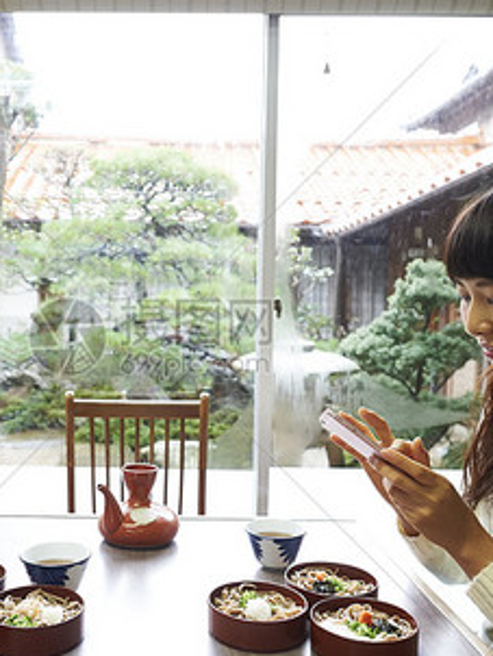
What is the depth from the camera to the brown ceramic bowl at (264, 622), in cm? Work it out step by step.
Edges: (208, 617), (308, 617)
Physical span across the line of sight ≈ 13.9 cm
Apparent span = 308 - 208 = 100 px
Focal length ≈ 740 px
Depth = focal length × physical span / apparent span = 740 × 13.9 / 100 = 102.9 cm
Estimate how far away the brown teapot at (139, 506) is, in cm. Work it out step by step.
Edges: (138, 463), (138, 550)
Physical span across the line of sight ≈ 16.8 cm
Apparent span = 550 - 463 = 87 px
Depth = focal length × physical span / apparent span = 740 × 16.8 / 87 = 142.9 cm
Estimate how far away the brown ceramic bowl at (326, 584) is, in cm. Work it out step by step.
Edges: (288, 585), (374, 577)
Physical span across the line of sight ≈ 14.0 cm
Apparent span = √((374 - 288)² + (585 - 577)²) = 86 px
Depth = focal length × physical span / apparent span = 740 × 14.0 / 86 = 120.5 cm
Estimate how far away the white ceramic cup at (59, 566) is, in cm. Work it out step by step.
Edges: (19, 557), (87, 567)
Physical span across the line of sight ≈ 10.7 cm
Apparent span = √((87 - 19)² + (567 - 557)²) = 69 px
Depth = focal length × physical span / apparent span = 740 × 10.7 / 69 = 114.8 cm
